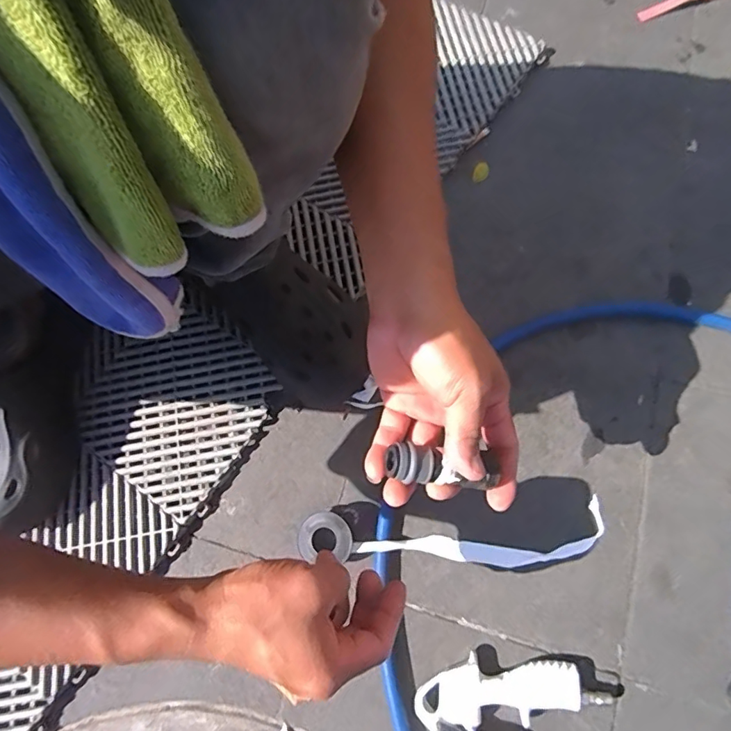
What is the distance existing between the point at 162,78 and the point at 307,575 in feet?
0.882

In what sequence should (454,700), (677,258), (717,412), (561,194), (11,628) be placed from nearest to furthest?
(11,628) → (454,700) → (717,412) → (677,258) → (561,194)

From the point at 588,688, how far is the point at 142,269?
0.525 metres

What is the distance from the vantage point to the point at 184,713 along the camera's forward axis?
0.492 m

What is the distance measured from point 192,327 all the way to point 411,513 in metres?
0.337

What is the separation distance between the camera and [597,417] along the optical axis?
541 mm

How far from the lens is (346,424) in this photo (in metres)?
0.563

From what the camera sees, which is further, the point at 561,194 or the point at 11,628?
the point at 561,194

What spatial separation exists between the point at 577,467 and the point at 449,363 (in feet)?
1.016

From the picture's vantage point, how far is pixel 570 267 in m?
0.586

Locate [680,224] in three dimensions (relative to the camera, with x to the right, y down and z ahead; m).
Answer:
(0.393, -0.176, 0.612)

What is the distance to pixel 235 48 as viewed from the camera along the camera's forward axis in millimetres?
145

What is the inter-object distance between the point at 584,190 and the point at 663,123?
144mm

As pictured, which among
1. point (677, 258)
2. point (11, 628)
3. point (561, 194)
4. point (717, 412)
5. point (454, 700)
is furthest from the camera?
point (561, 194)

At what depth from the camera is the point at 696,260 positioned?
597mm

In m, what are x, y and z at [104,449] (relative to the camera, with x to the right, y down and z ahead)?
(-0.296, 0.095, 0.556)

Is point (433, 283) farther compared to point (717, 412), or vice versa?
point (717, 412)

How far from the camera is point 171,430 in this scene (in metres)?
0.562

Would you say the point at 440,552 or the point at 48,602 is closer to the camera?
the point at 48,602

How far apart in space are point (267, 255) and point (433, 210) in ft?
0.636

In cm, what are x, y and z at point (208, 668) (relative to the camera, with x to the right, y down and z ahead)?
(-16.0, 30.9, 49.9)

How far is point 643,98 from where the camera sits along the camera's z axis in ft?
2.247

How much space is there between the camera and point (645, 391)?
54.9cm
